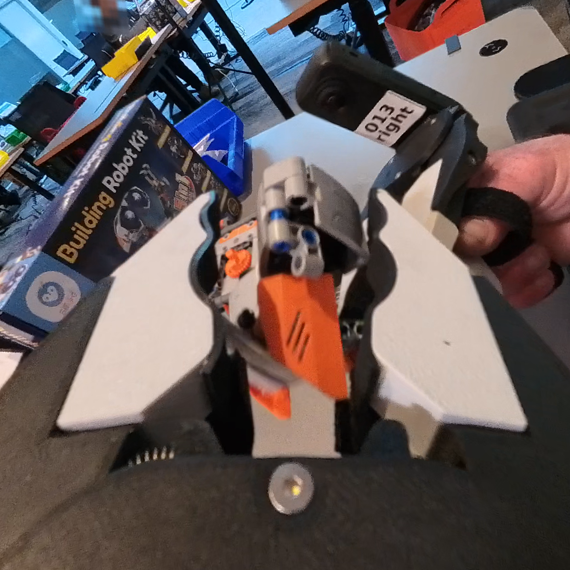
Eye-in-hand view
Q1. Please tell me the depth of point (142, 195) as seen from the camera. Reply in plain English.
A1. The camera depth at point (142, 195) is 44.1 cm.

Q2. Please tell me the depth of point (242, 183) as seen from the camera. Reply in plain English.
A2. The camera depth at point (242, 183) is 62.1 cm.

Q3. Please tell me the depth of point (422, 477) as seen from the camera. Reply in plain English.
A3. The camera depth at point (422, 477) is 5.4 cm.

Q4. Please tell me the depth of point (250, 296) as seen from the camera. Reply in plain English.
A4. The camera depth at point (250, 296) is 13.6 cm.

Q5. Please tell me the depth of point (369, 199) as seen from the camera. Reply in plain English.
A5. The camera depth at point (369, 199) is 12.3 cm.

